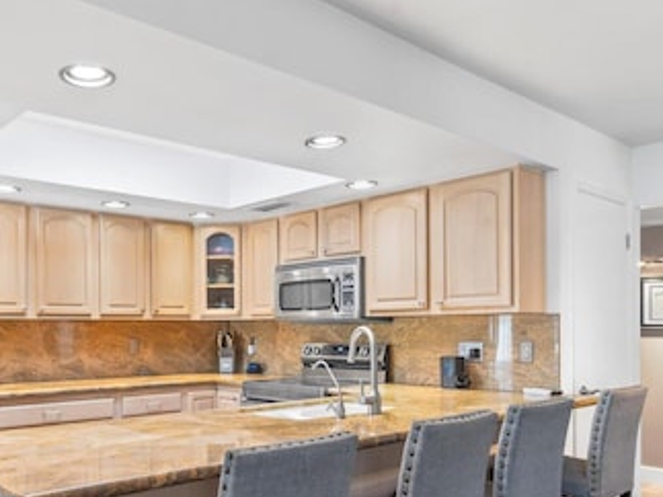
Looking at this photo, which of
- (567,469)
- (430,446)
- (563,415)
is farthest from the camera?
(567,469)

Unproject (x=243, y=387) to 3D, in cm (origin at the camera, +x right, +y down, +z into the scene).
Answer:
(-64, 100, 451)

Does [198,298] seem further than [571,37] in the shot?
Yes

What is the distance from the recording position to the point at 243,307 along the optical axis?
4.99 meters

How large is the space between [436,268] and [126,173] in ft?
6.57

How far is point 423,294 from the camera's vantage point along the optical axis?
4.00 m

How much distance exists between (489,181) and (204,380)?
2440mm

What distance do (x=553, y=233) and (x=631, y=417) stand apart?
3.53 ft

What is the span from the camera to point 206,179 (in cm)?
448

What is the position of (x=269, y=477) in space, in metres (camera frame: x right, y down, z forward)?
(-0.14, 0.52, 1.42)

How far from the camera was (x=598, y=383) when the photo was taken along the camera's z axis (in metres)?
3.98

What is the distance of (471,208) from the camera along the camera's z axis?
151 inches

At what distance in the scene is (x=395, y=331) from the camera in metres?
4.61

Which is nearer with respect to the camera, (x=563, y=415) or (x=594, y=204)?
(x=563, y=415)

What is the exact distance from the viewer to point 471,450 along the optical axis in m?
2.07

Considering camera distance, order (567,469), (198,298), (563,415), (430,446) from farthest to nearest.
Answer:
1. (198,298)
2. (567,469)
3. (563,415)
4. (430,446)

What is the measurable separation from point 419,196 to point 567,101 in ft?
3.05

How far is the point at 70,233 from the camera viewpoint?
4.27m

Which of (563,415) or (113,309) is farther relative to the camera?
(113,309)

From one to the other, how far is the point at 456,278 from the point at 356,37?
1.79m

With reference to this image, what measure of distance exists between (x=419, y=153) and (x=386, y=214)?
99cm

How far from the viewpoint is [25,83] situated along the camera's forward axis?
2.16 m

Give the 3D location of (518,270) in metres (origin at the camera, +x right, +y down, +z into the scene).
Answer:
(0.96, 0.13, 3.62)
